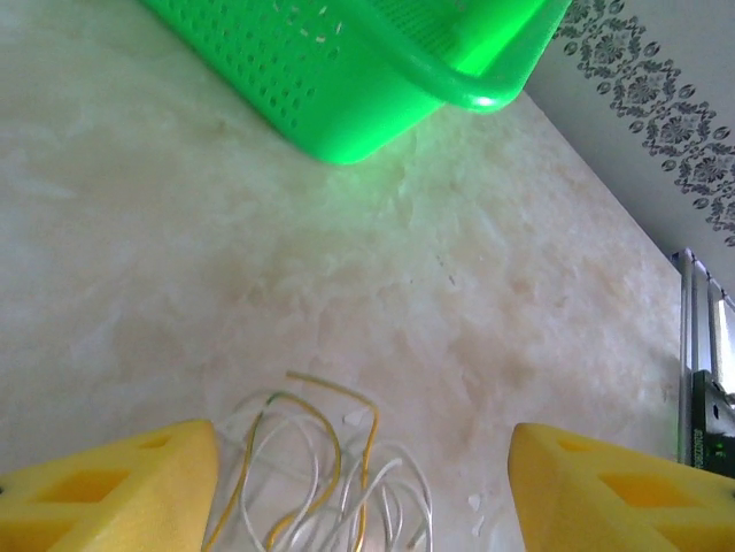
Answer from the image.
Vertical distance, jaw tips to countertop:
3.3 inches.
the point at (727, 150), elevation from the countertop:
3.7 inches.
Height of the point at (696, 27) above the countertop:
5.3 inches.
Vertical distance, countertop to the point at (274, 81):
1.2 inches.
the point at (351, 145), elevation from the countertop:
1.1 inches.
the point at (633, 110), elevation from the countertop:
2.0 inches.
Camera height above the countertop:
6.5 inches.
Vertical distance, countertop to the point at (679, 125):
2.9 inches.
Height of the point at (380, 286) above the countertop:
0.0 inches.
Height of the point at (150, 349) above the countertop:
0.0 inches.
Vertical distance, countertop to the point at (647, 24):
4.3 inches.
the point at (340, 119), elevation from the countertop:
1.6 inches.
